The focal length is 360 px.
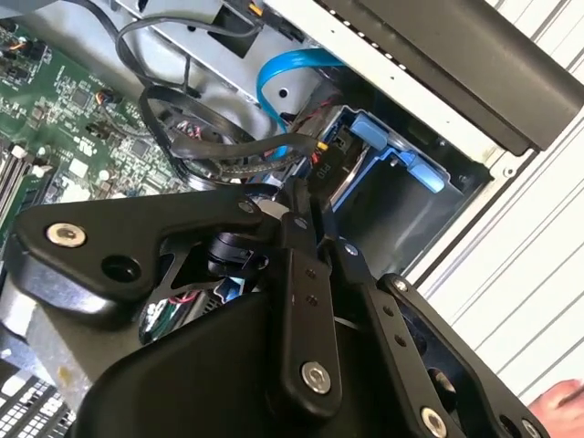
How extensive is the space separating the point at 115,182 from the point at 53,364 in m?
0.27

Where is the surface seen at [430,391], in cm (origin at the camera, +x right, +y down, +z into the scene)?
(2.8, 3.5, 7.3)

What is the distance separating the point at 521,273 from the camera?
0.34 meters

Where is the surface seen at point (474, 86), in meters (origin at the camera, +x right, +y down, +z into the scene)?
(0.069, -0.049, 0.135)

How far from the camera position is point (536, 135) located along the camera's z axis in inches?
5.44

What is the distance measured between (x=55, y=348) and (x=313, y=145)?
120 millimetres

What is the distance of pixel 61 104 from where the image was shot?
29.1 centimetres

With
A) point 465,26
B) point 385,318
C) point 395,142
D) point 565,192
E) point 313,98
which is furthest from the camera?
point 565,192

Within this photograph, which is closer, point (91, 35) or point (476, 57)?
point (476, 57)

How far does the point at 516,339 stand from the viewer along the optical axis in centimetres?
36.0

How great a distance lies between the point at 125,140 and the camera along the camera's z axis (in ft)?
0.97

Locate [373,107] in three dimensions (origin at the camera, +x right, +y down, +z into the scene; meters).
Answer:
(0.036, -0.047, 0.154)

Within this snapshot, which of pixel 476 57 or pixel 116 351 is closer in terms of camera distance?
pixel 116 351

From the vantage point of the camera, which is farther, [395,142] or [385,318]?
[395,142]

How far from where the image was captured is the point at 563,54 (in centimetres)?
27.9

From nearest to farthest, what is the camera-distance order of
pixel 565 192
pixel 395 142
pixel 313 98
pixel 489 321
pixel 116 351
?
pixel 116 351 < pixel 395 142 < pixel 313 98 < pixel 565 192 < pixel 489 321

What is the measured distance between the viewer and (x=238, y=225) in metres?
0.10

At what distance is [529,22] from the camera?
27.3 cm

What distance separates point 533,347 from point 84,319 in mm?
425

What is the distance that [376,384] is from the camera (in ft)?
0.25

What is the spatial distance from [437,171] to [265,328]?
11.5 centimetres

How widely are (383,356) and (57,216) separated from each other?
0.244ft

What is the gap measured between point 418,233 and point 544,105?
0.08m
